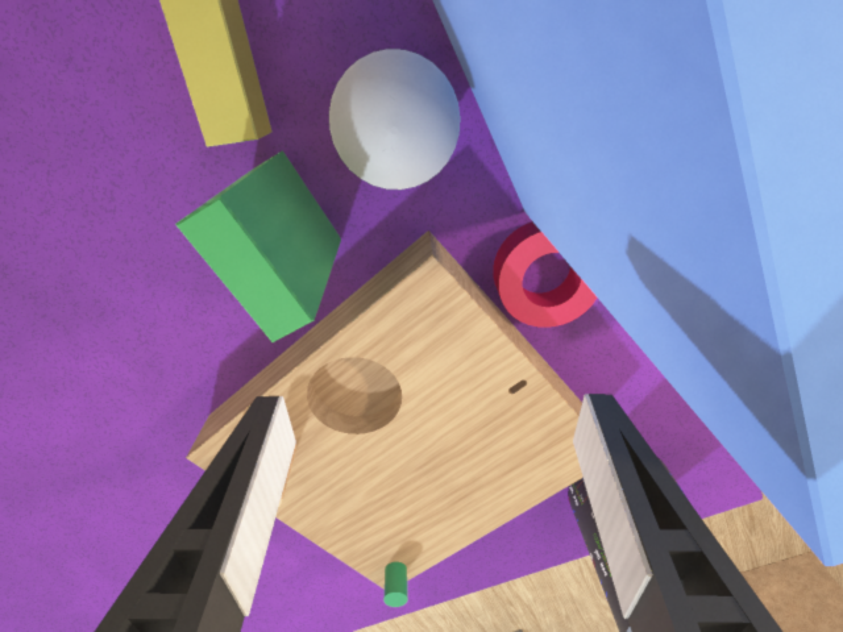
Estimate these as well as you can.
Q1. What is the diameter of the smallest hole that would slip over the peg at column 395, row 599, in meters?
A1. 0.016 metres

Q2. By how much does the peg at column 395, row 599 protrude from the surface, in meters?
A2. 0.022 metres

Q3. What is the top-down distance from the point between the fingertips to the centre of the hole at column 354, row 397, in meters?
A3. 0.107 metres

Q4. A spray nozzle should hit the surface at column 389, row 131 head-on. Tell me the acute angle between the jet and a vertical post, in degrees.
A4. 6 degrees

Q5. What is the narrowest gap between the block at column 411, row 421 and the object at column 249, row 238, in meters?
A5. 0.028 metres

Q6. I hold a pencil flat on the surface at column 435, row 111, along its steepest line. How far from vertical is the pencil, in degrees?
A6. 51 degrees

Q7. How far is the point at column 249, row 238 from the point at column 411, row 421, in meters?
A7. 0.151 metres

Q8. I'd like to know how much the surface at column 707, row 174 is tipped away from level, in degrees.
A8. 90 degrees

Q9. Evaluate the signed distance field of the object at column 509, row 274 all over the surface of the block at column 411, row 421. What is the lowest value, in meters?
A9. 0.006 metres

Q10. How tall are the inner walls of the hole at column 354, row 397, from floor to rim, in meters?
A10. 0.016 metres

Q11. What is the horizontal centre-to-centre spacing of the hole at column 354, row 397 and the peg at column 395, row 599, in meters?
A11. 0.148 metres

